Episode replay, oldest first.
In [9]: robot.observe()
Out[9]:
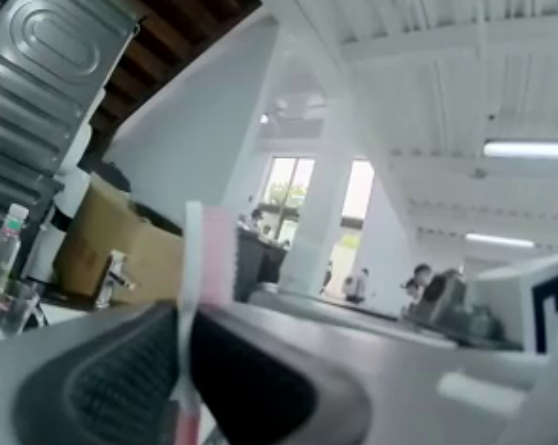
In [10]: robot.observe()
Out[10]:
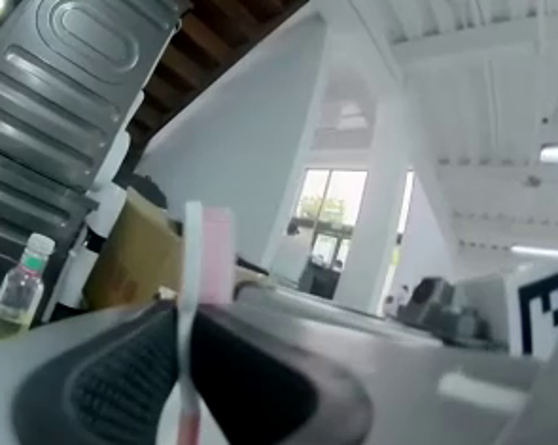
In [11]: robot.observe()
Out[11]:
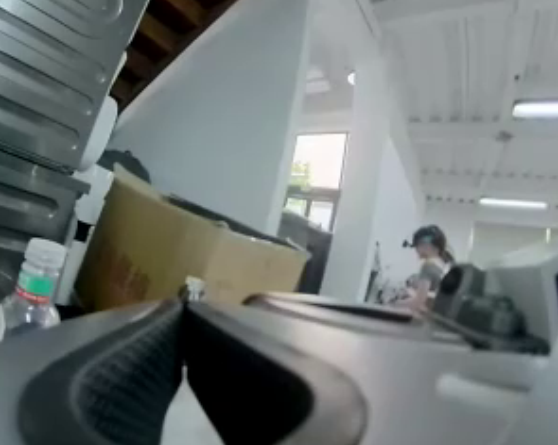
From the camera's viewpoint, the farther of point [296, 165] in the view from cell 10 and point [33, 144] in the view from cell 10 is point [296, 165] in the view from cell 10.
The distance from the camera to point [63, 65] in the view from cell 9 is 0.70 m.
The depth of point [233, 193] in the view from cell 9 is 1.55 m.
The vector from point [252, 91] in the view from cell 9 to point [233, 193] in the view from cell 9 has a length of 0.65 m.
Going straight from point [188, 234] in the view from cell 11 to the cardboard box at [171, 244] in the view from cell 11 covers 0.06 m.
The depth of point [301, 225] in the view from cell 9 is 2.20 m.
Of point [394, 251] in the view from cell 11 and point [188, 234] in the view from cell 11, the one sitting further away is point [394, 251] in the view from cell 11.
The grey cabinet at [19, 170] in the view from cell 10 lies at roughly 0.54 m from the camera.
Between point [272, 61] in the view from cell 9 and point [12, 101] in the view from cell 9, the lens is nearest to point [12, 101] in the view from cell 9.
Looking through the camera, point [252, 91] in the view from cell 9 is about 1.63 m away.
